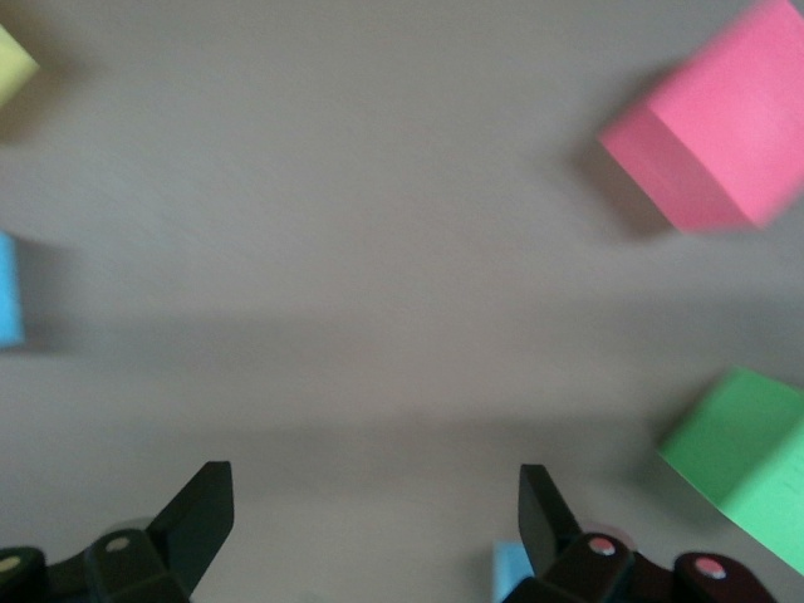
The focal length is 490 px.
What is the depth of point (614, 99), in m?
0.239
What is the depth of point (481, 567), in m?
0.269
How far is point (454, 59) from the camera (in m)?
0.241
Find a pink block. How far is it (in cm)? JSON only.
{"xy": [712, 143], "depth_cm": 18.7}
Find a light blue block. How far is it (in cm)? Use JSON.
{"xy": [13, 336], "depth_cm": 26.9}
